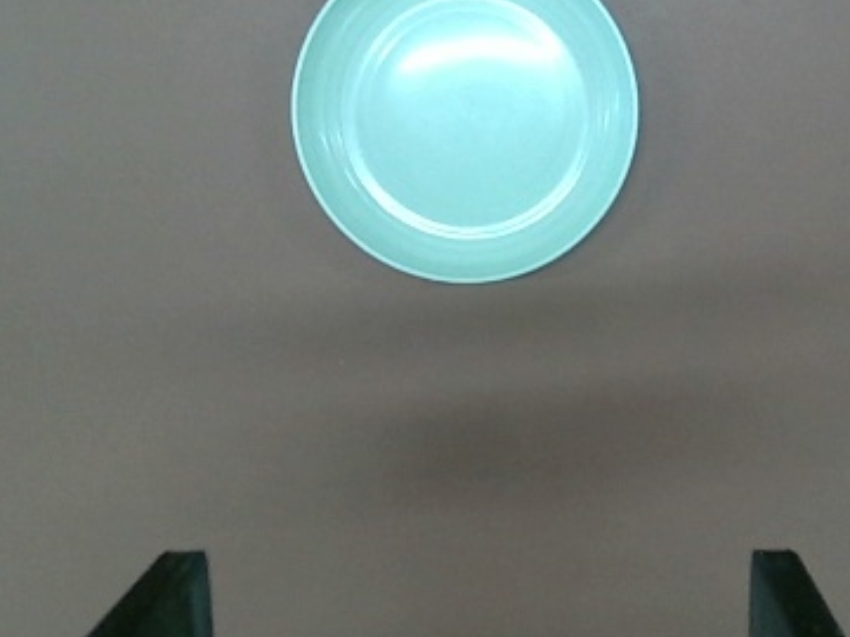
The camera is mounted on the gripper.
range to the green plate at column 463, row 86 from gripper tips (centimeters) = 40.3
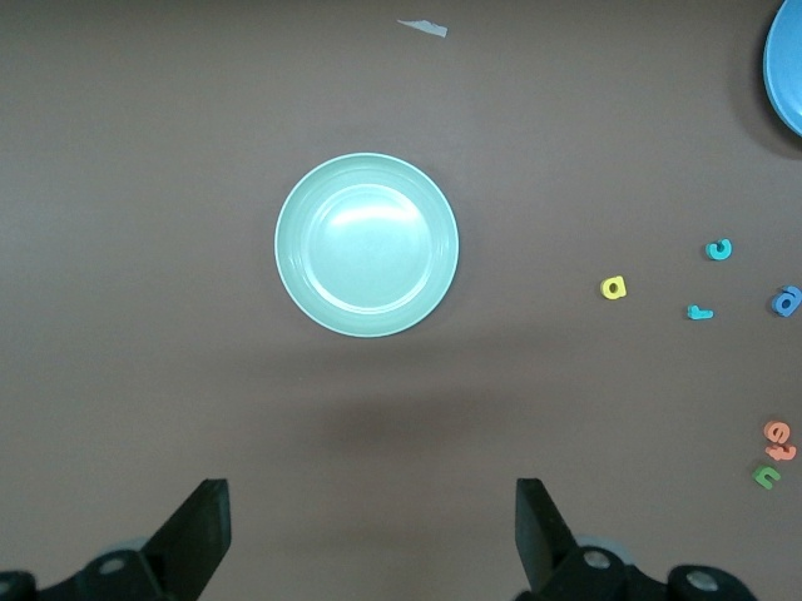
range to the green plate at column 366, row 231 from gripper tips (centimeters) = 40.4
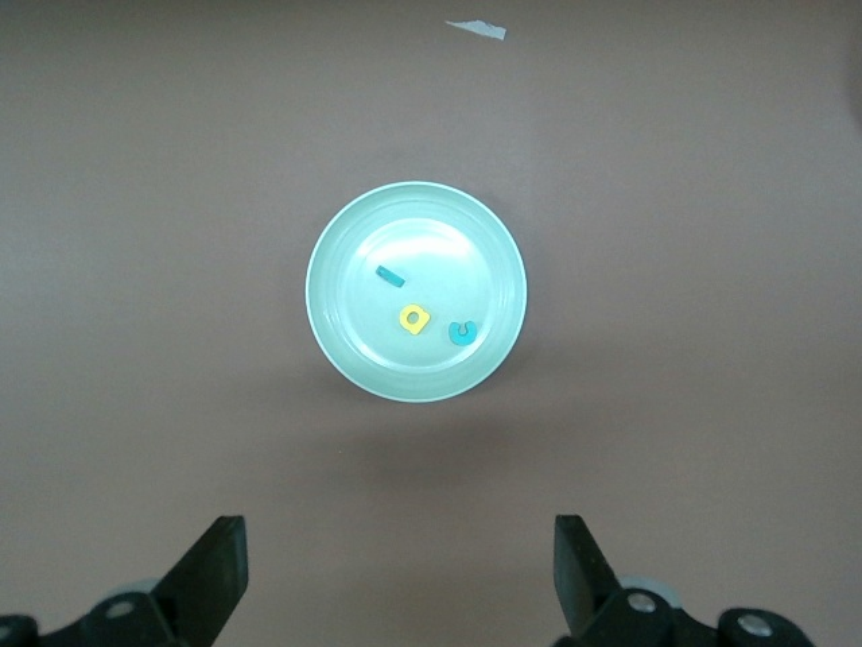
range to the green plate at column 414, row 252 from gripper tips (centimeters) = 34.5
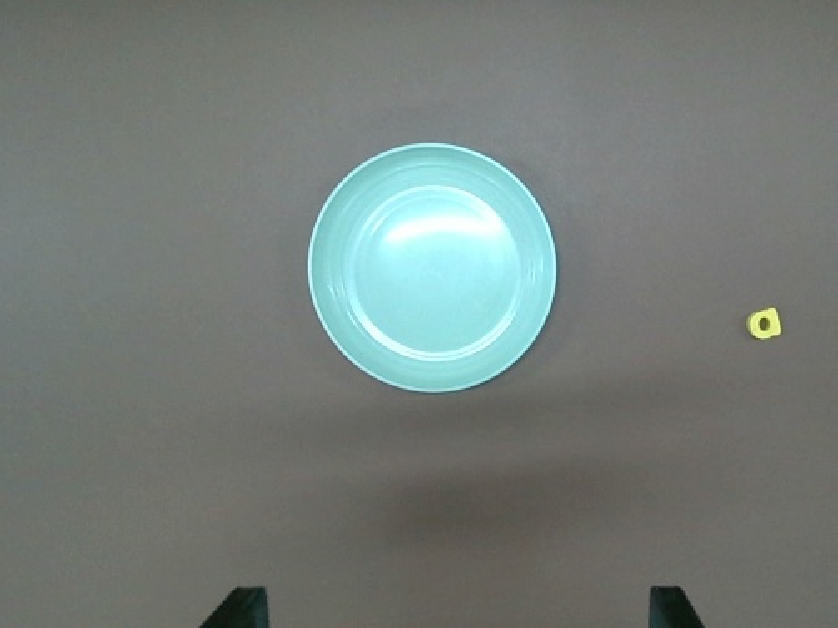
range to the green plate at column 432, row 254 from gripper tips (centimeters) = 39.8
